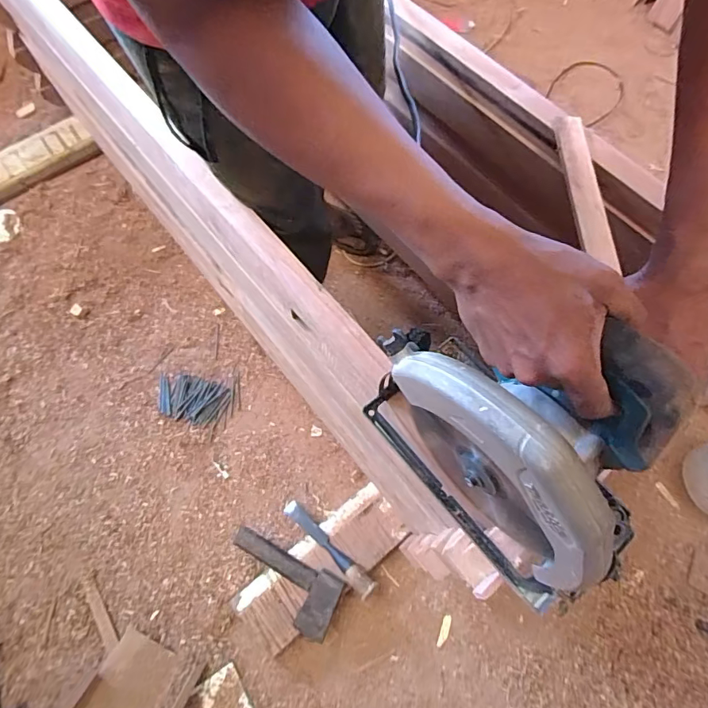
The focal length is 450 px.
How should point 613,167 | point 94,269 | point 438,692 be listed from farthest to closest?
point 94,269
point 438,692
point 613,167

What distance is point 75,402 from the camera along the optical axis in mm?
1171

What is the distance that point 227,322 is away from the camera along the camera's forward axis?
4.070 feet

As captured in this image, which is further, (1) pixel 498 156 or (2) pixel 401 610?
(2) pixel 401 610

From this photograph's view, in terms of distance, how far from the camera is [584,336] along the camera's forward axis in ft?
0.839

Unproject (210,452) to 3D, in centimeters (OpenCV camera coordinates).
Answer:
(-34.8, 24.0, 110.6)

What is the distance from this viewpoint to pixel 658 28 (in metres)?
1.827

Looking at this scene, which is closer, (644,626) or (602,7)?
(644,626)

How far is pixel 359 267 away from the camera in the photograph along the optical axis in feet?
4.258

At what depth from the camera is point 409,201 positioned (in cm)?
26.6

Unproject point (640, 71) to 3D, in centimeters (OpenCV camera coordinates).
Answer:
(106.1, -104.6, 168.0)

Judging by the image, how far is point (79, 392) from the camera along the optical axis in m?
1.184

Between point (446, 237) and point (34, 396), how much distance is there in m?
1.281

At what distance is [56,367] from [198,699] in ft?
2.850

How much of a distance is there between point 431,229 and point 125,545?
1060 millimetres

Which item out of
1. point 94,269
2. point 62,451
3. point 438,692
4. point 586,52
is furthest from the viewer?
point 586,52

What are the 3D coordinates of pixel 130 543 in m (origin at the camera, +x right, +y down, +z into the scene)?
(-0.502, 0.425, 1.021)

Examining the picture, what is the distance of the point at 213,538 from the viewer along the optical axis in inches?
40.41

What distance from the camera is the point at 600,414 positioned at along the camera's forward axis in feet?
0.905

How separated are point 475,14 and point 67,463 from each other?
2134mm

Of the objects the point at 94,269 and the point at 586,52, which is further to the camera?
the point at 586,52

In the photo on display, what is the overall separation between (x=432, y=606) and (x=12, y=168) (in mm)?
1721

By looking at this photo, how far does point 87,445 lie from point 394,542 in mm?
780
